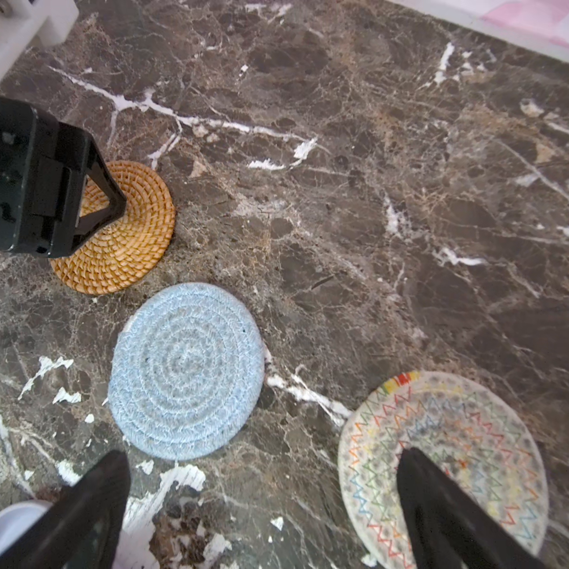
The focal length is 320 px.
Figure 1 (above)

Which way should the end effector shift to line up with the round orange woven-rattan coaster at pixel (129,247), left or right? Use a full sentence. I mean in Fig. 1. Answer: The side of the gripper that the round orange woven-rattan coaster at pixel (129,247) is on is the left.
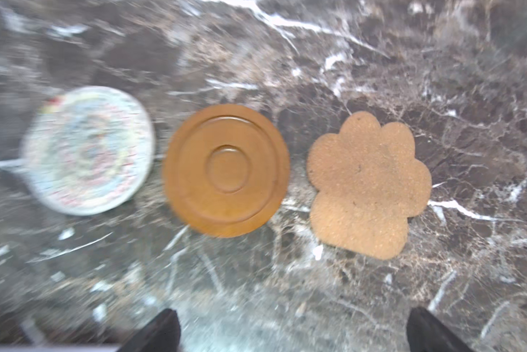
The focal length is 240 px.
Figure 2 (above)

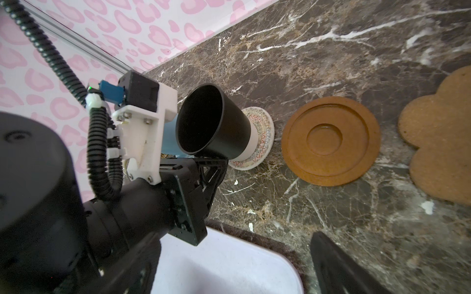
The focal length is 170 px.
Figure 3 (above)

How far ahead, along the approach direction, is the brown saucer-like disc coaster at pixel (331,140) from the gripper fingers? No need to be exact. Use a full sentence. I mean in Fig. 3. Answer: The axial distance from the jaws to the brown saucer-like disc coaster at pixel (331,140) is 13 centimeters.
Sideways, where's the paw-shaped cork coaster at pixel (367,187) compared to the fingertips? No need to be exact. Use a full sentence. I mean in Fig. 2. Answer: The lateral move that lines the hand up with the paw-shaped cork coaster at pixel (367,187) is 7 centimeters right.
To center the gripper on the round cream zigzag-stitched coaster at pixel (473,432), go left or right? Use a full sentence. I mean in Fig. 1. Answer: To grasp the round cream zigzag-stitched coaster at pixel (473,432), the jaws have to slide right.
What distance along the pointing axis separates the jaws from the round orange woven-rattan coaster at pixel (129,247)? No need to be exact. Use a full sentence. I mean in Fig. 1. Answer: For the fingertips to be even with the round orange woven-rattan coaster at pixel (129,247), the arm must advance 17 centimeters.
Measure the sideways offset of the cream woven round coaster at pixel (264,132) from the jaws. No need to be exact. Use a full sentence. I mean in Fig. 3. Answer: Compared with the fingertips, the cream woven round coaster at pixel (264,132) sits off to the side by 5 centimeters right.
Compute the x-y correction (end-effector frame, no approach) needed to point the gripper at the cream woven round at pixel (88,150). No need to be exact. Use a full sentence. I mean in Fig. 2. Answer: To point right at the cream woven round at pixel (88,150), I need to shift 17 centimeters left and 2 centimeters up.
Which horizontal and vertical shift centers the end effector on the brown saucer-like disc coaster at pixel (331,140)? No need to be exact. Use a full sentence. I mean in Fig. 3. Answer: The sideways and vertical offset from the gripper's axis to the brown saucer-like disc coaster at pixel (331,140) is 12 centimeters right and 0 centimeters up.
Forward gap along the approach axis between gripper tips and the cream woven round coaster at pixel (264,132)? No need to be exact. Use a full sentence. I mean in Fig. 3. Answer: The forward offset of the cream woven round coaster at pixel (264,132) from the gripper's fingertips along the gripper's axis is 18 centimeters.
